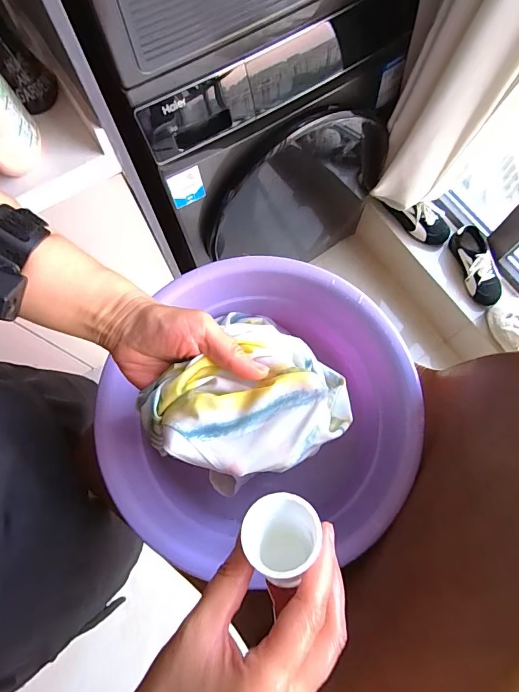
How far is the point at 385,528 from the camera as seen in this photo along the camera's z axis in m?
0.361

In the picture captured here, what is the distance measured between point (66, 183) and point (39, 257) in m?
0.429

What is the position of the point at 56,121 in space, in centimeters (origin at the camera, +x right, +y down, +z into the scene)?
(-34.1, -37.7, 66.6)

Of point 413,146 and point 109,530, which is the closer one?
point 109,530

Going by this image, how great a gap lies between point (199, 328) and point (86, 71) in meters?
0.439

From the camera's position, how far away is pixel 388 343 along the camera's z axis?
0.421m

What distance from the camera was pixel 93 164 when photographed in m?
0.647

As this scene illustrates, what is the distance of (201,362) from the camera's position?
0.303 meters

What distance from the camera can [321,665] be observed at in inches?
8.32

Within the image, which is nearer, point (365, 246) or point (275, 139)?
point (275, 139)

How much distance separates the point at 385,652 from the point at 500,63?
845mm

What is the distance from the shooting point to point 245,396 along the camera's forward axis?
0.299 meters

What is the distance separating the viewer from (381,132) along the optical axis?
3.100 ft

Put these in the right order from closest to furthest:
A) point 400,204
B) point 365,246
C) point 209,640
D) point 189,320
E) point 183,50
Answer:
point 209,640 < point 189,320 < point 183,50 < point 400,204 < point 365,246

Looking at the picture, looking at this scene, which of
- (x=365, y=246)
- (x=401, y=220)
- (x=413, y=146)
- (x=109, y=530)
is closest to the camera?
(x=109, y=530)

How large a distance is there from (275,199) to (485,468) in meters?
1.198

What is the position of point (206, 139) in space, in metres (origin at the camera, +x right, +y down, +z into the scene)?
(-0.092, -0.361, 0.694)

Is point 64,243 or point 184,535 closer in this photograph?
point 64,243

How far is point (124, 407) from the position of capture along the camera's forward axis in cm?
42.1

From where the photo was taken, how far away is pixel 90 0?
0.473 m

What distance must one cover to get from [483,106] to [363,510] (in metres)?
0.772

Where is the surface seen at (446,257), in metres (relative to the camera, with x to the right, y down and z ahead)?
(0.602, -0.286, 1.277)

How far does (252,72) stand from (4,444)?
0.857m
